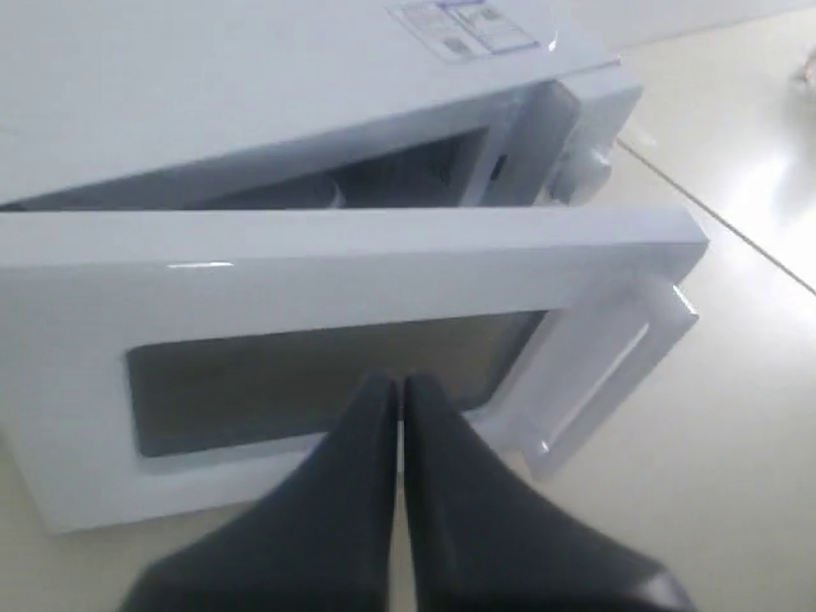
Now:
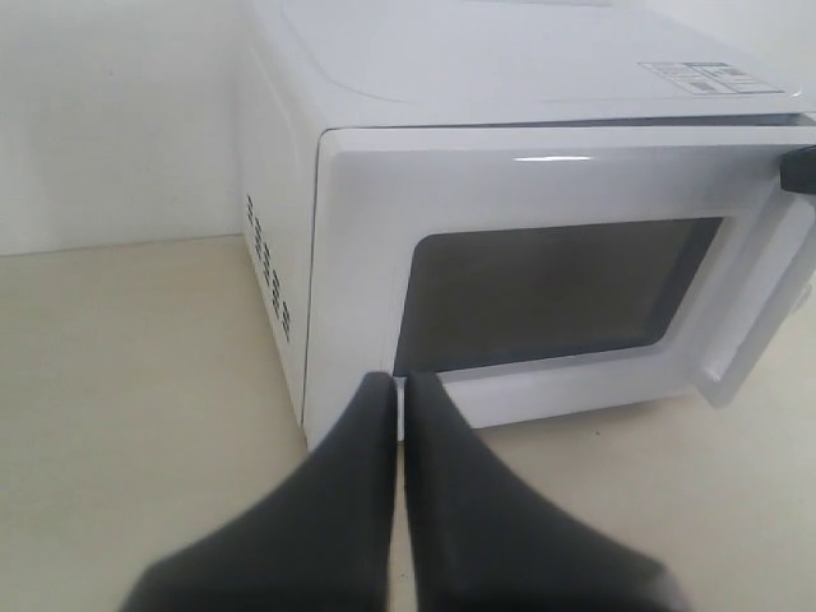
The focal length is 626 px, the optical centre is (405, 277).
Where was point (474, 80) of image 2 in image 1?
[180, 94]
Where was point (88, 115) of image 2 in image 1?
out of view
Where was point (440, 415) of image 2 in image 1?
on the gripper
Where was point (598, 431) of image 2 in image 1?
hidden
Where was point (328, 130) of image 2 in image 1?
out of view
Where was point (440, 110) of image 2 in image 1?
[130, 162]
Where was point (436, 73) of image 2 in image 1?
[127, 86]
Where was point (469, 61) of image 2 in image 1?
[175, 56]
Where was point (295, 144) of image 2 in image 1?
out of view
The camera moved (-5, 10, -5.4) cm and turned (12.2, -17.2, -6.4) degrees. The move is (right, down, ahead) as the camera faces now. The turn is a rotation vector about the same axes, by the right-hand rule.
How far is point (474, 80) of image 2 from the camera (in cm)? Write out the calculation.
In image 1: (180, 94)
Lens distortion: small
Without the rotation = (180, 94) rotated by (-12.2, 17.2, 6.4) degrees = (394, 227)
Shift in y = 227 - 80 = 147 px
Pixels from centre = 227 - 277 = -50 px
Depth = (focal length · move down - pixels from centre · move ahead) / shift = (626 · 10 - (-50) · (-5.4)) / 147 = (6260 - 270) / 147 = 5990 / 147 = 40.7 cm
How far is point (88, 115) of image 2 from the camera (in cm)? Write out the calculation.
In image 1: out of view, so can't triangulate
Depth ≈ 54.8 cm
